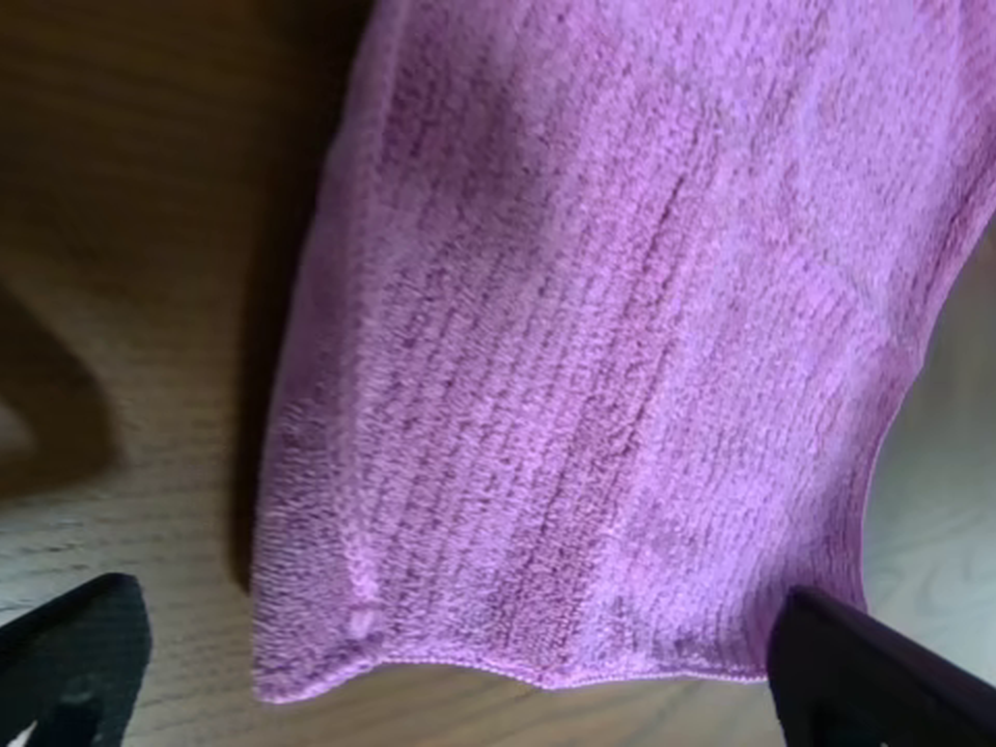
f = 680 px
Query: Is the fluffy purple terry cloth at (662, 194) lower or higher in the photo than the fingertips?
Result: In the photo, the fluffy purple terry cloth at (662, 194) appears higher than the fingertips.
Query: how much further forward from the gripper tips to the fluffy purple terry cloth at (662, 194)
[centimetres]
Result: Around 10.8 cm forward.
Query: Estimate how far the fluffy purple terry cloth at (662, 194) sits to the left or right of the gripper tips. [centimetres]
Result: Just about 5.5 cm to the right.
